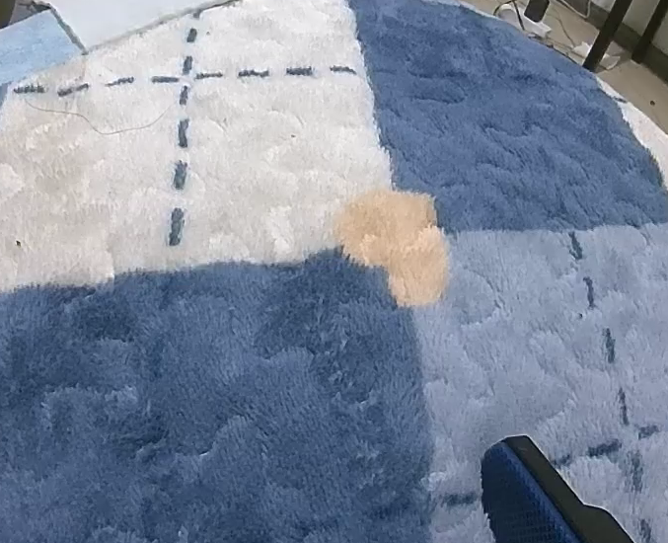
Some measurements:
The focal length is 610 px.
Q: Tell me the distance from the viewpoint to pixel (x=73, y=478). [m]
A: About 0.100 m.
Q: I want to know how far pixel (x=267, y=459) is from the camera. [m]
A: About 0.111 m.
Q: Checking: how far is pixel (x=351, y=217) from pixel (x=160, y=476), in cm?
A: About 7.8 cm.
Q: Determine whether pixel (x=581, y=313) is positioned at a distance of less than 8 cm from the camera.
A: No.
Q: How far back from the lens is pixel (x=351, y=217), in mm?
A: About 154 mm.
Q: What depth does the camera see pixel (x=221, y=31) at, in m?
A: About 0.194 m.
